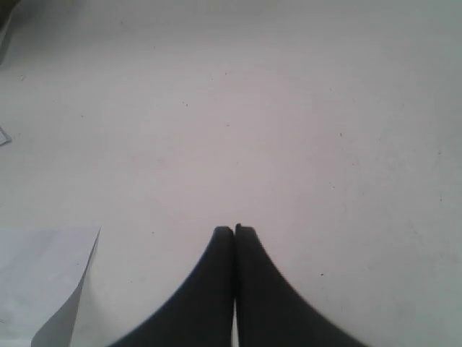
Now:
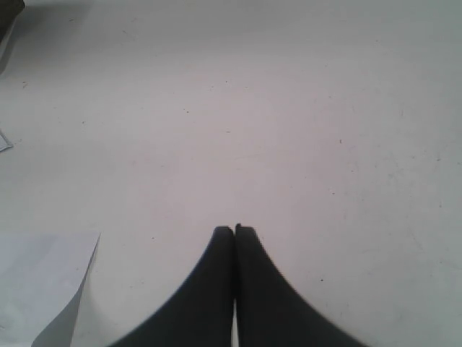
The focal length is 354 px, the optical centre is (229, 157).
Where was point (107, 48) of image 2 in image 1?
[105, 40]
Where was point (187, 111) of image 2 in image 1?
[186, 105]
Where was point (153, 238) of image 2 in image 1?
[153, 233]
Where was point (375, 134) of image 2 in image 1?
[376, 128]
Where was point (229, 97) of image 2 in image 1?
[229, 91]
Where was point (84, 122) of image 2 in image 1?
[82, 116]
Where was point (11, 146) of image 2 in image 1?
[10, 140]
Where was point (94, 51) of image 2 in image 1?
[92, 43]
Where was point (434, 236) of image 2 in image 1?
[434, 231]
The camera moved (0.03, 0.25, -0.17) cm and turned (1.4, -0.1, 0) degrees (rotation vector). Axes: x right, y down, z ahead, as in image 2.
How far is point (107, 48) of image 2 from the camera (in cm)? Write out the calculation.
Match in image 1: (105, 40)
Lens distortion: small
With the camera's turn undone = (105, 40) rotated by (-1.4, 0.1, 0) degrees = (107, 50)
Parallax in y = 50 − 48 = 2 px, too small to triangulate
Depth ≈ 50.5 cm
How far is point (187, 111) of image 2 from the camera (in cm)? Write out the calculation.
Match in image 1: (186, 105)
Lens distortion: small
With the camera's turn undone = (186, 105) rotated by (-1.4, 0.1, 0) degrees = (187, 114)
Parallax in y = 114 − 111 = 3 px, too small to triangulate
Depth ≈ 39.5 cm
